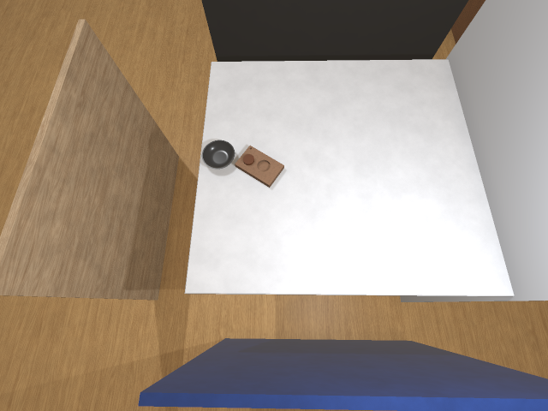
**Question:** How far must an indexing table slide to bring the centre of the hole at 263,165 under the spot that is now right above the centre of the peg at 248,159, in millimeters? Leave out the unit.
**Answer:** 45

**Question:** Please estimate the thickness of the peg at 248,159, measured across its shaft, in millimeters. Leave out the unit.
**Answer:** 31

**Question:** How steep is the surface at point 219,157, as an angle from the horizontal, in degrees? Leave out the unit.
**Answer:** 0

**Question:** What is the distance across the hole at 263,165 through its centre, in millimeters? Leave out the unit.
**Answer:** 37

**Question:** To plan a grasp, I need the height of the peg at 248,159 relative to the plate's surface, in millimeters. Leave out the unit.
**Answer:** 7

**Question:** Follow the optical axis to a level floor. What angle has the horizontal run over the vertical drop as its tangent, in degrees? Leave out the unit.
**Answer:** 20

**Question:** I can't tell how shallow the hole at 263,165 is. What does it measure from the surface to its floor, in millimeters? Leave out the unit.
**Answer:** 9

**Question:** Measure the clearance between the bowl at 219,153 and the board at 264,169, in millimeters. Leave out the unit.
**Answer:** 10

